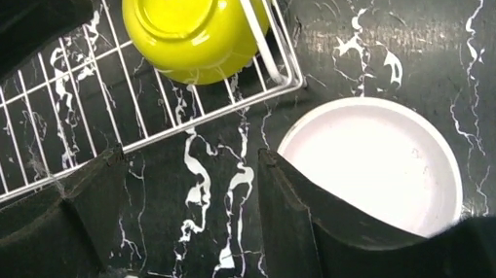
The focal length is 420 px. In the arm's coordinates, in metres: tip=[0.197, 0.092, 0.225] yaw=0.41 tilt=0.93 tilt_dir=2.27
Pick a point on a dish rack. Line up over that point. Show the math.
Dish rack: at (178, 98)
Where the gripper would land: (289, 128)
Offset right in the picture ≈ -0.099 m
Offset up in the picture ≈ 0.028 m
Picture right, in the arm's axes = (cos(yaw), sin(yaw)) = (cos(0.41), sin(0.41)) = (0.917, 0.399)
Picture up, in the arm's axes = (-sin(yaw), cos(yaw)) = (-0.399, 0.917)
Move = offset right × picture right + offset up × picture up = -0.099 × (0.917, 0.399) + 0.028 × (-0.399, 0.917) = (-0.102, -0.014) m
New position = tip + move = (0.197, 0.092) + (-0.102, -0.014) = (0.095, 0.078) m
Distance to move = √((-0.102)² + (-0.014)²) = 0.103 m
Lined up before the move (within 0.02 m)? 0.103 ≥ 0.02, so no
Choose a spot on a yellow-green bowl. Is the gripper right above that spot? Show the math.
Yellow-green bowl: at (186, 25)
Where the gripper would land: (289, 128)
Offset right in the picture ≈ -0.051 m
Offset up in the picture ≈ 0.073 m
Picture right, in the arm's axes = (cos(yaw), sin(yaw)) = (cos(0.41), sin(0.41)) = (0.917, 0.399)
Picture up, in the arm's axes = (-sin(yaw), cos(yaw)) = (-0.399, 0.917)
Move = offset right × picture right + offset up × picture up = -0.051 × (0.917, 0.399) + 0.073 × (-0.399, 0.917) = (-0.076, 0.047) m
New position = tip + move = (0.197, 0.092) + (-0.076, 0.047) = (0.121, 0.139) m
Distance to move = √((-0.076)² + 0.047²) = 0.089 m
Lined up (within 0.02 m)? 0.089 ≥ 0.02, so no
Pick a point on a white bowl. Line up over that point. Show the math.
White bowl: at (362, 145)
Where the gripper would land: (289, 128)
Offset right in the picture ≈ 0.057 m
Offset up in the picture ≈ -0.009 m
Picture right, in the arm's axes = (cos(yaw), sin(yaw)) = (cos(0.41), sin(0.41)) = (0.917, 0.399)
Picture up, in the arm's axes = (-sin(yaw), cos(yaw)) = (-0.399, 0.917)
Move = offset right × picture right + offset up × picture up = 0.057 × (0.917, 0.399) + (-0.009) × (-0.399, 0.917) = (0.056, 0.014) m
New position = tip + move = (0.197, 0.092) + (0.056, 0.014) = (0.253, 0.106) m
Distance to move = √(0.056² + 0.014²) = 0.058 m
Lined up before the move (within 0.02 m)? 0.058 ≥ 0.02, so no
